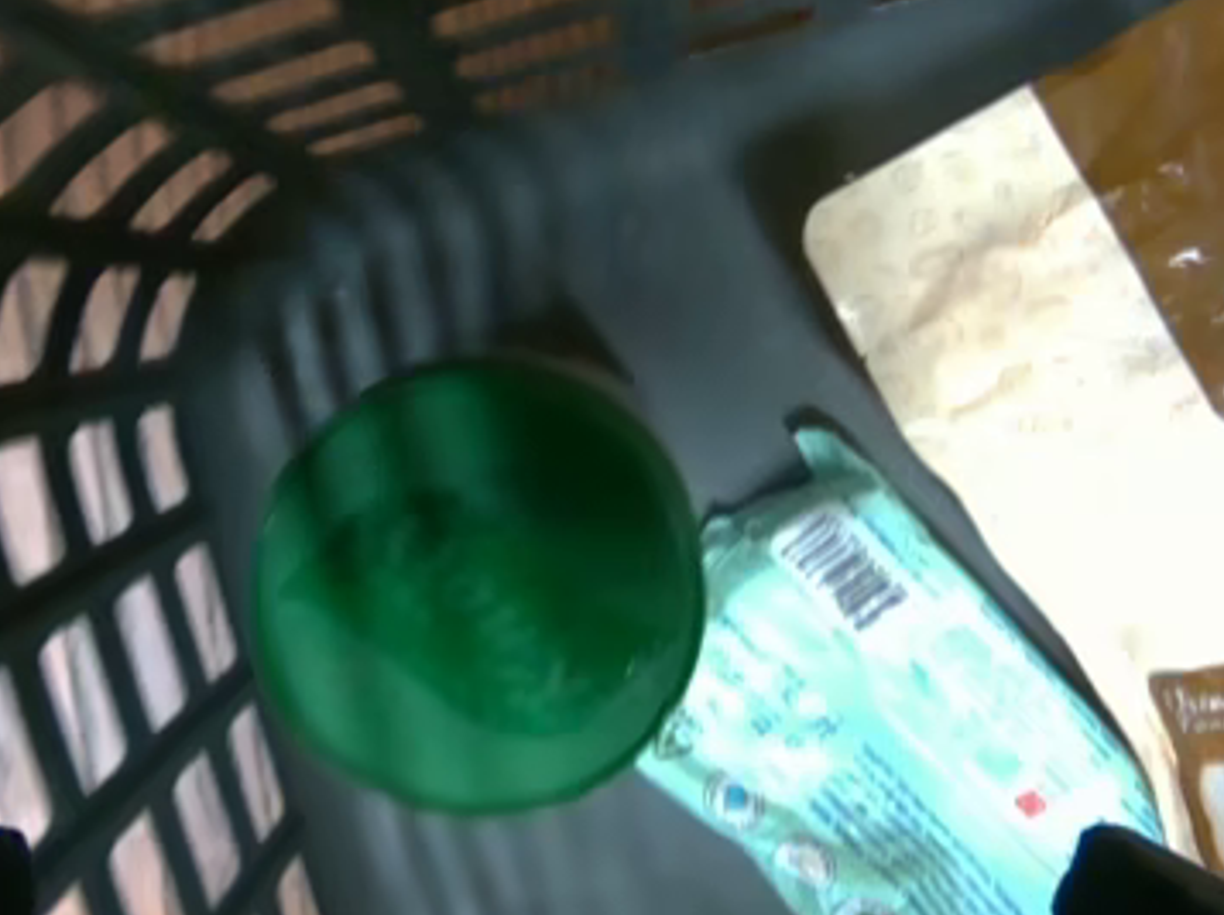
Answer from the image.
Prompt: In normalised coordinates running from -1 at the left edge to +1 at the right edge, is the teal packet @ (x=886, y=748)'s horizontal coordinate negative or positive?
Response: positive

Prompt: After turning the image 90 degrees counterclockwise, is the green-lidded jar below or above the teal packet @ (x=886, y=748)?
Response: below

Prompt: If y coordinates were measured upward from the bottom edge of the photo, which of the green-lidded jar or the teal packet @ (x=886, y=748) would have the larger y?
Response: the green-lidded jar

